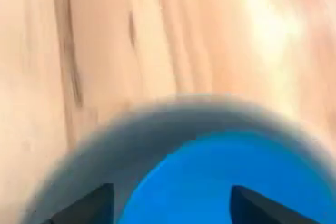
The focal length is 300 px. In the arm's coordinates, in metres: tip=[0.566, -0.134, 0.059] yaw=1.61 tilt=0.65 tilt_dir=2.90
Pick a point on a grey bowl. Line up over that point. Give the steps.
Grey bowl: pixel (90, 162)
Spot straight below the gripper: (146, 205)
Gap right in the picture ~ -0.034 m
Gap up in the picture ~ 0.023 m
Picture right, in the arm's axes = (cos(yaw), sin(yaw)) = (cos(1.61), sin(1.61)) = (-0.039, 0.999)
Picture up, in the arm's axes = (-sin(yaw), cos(yaw)) = (-0.999, -0.039)
Move = gap right * picture right + gap up * picture up = -0.034 * (-0.039, 0.999) + 0.023 * (-0.999, -0.039) = (-0.022, -0.035) m
Target = tip + move = (0.566, -0.134) + (-0.022, -0.035) = (0.544, -0.169) m
Distance to move = sqrt((-0.022)**2 + (-0.035)**2) = 0.041 m
Lined up before moving (within 0.02 m)? 0.041 >= 0.02, so no
